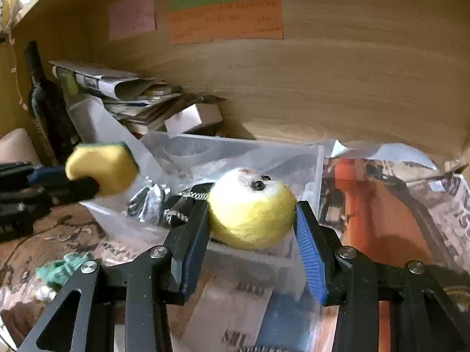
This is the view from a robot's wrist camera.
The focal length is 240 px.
Should the photographer's focus distance for the dark bottle at column 61, row 125 be set nearer or farther compared with that for the yellow sponge at column 108, row 163?
Options: farther | nearer
farther
If the robot turns its camera a little to the right, does the dark bottle at column 61, row 125 move toward the middle of the view?
Options: yes | no
no
Which way in the image should the yellow ball at column 251, row 208 be dragged so it ends up nearer the yellow sponge at column 108, row 163, right or left?
Options: right | left
left
Of the two upright gridlines in a rule-of-thirds overlay, which one, right or left, is more distant from the yellow sponge at column 108, row 163?
Options: right | left
right
Which of the yellow sponge at column 108, row 163 or the dark bottle at column 61, row 125 could a straight wire from the camera reach only using the longer length?
Options: the yellow sponge | the dark bottle
the dark bottle
If the column index for the dark bottle at column 61, row 125 were accidentally copied from the yellow ball at column 251, row 208, would it be too large or too small, with columns numbered left to right?
Options: too large | too small
too large
